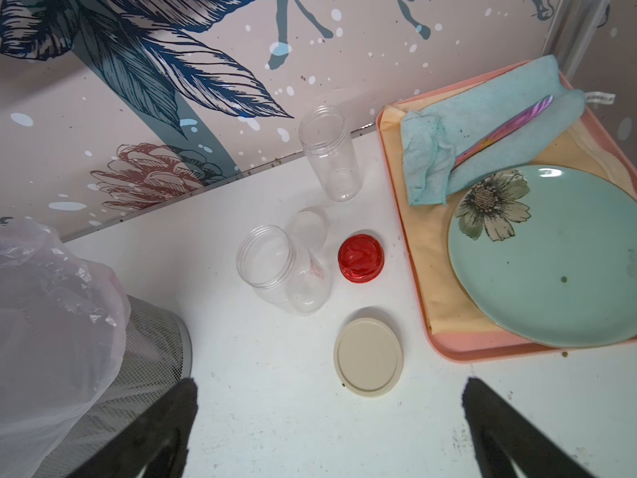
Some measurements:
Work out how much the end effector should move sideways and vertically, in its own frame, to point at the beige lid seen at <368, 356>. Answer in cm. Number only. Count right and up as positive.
4.7, -16.8
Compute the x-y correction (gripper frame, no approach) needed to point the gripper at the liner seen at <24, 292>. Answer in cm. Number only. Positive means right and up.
-23.4, -3.9
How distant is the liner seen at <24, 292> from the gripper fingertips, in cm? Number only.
25.8
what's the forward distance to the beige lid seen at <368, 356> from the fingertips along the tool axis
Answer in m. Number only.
0.162
